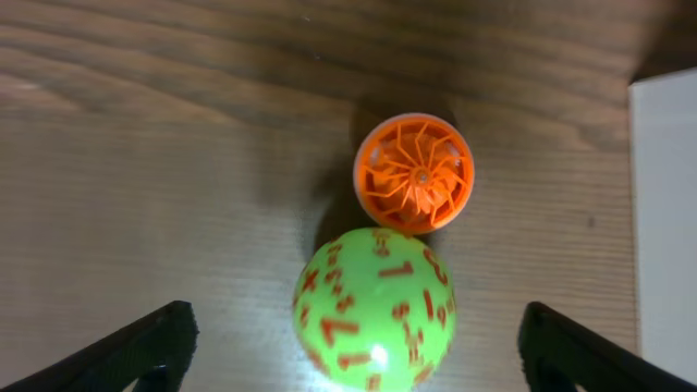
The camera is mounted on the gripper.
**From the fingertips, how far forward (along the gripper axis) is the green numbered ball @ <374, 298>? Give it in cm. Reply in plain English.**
In the gripper's forward direction, the gap from the tips to the green numbered ball @ <374, 298> measures 2.0 centimetres.

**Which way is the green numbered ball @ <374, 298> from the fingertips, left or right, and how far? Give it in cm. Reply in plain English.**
The lateral move that lines the hand up with the green numbered ball @ <374, 298> is 0.9 centimetres to the right.

